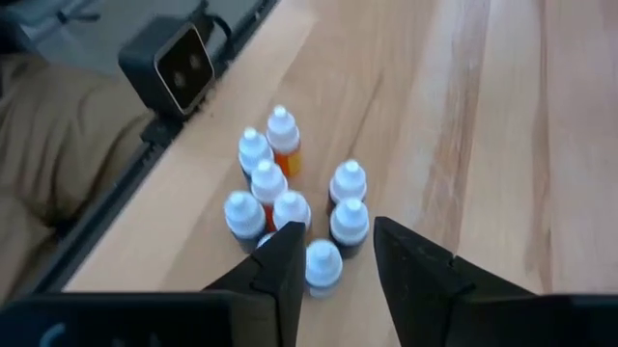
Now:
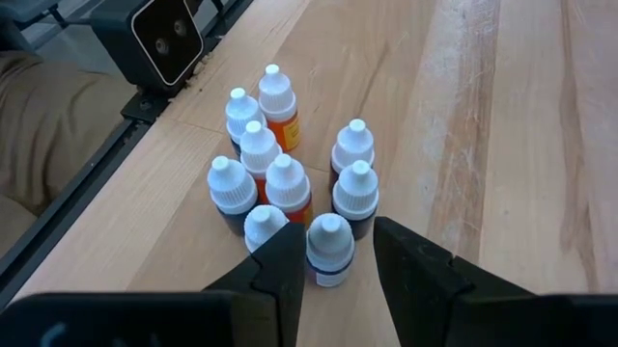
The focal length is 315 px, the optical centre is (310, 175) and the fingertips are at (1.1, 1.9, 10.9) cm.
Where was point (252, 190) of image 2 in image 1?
[261, 217]
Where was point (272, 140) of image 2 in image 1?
[280, 175]
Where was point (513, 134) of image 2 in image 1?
[490, 163]
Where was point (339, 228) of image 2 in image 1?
[330, 255]
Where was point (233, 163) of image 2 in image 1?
[247, 198]
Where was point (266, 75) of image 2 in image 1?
[275, 117]
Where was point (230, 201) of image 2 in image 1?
[243, 228]
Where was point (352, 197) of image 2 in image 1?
[346, 227]
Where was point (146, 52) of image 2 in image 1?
[166, 87]
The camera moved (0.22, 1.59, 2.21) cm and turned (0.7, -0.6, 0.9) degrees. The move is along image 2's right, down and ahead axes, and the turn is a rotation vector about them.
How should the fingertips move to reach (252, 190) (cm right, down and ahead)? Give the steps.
Match in image 1: (261, 217)
Lens distortion: small
Without the rotation = (261, 217) rotated by (-0.7, 0.6, -0.9) degrees = (265, 222)
Shift in y = 222 - 190 = 32 px
Pixels from centre = 222 - 175 = 47 px
Depth = (focal length × move down - pixels from centre × move ahead) / shift = (315 × 1.59 - 47 × 2.21) / 32 = (500.85 - 103.87) / 32 = 396.98 / 32 = 12.4 cm
Right of the camera = (x - centre x) × depth / focal length = (252 - 310) × 12.4 / 315 = -2.3 cm
Down from the camera = (y - centre y) × depth / focal length = (190 - 175) × 12.4 / 315 = 0.6 cm
Offset = (right, down, depth) - fingertips = (-2.3, 0.6, 12.4) - (1.1, 1.9, 10.9) = (-3.4, -1.3, 1.5) cm
Between the fingers? no
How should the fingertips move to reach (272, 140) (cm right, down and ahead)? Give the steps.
Match in image 1: (280, 175)
Lens distortion: small
Without the rotation = (280, 175) rotated by (-0.7, 0.6, -0.9) degrees = (283, 179)
Shift in y = 179 - 140 = 39 px
Pixels from centre = 179 - 175 = 4 px
Depth = (focal length × move down - pixels from centre × move ahead) / shift = (315 × 1.59 - 4 × 2.21) / 39 = (500.85 - 8.84) / 39 = 492.01 / 39 = 12.6 cm
Right of the camera = (x - centre x) × depth / focal length = (272 - 310) × 12.6 / 315 = -1.5 cm
Down from the camera = (y - centre y) × depth / focal length = (140 - 175) × 12.6 / 315 = -1.4 cm
Offset = (right, down, depth) - fingertips = (-1.5, -1.4, 12.6) - (1.1, 1.9, 10.9) = (-2.6, -3.3, 1.7) cm
Between the fingers? no
